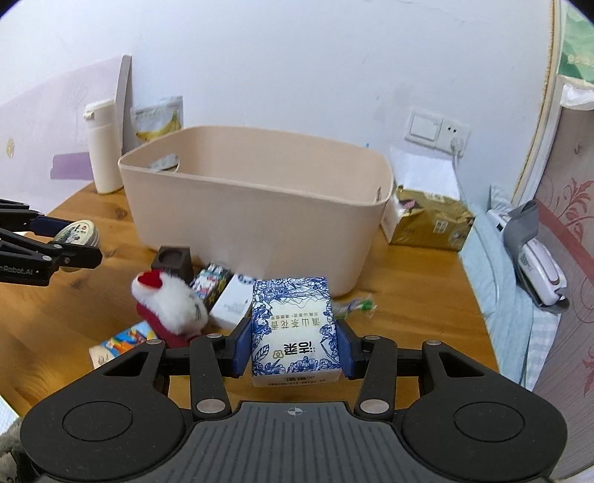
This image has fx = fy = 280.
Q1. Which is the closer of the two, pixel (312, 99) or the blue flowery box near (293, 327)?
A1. blue flowery box near (293, 327)

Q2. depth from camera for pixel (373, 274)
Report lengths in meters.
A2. 0.32

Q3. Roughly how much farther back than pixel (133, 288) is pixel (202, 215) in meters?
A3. 0.03

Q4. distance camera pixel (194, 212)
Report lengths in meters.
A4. 0.24

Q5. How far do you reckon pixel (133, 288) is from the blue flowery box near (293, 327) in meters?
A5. 0.16

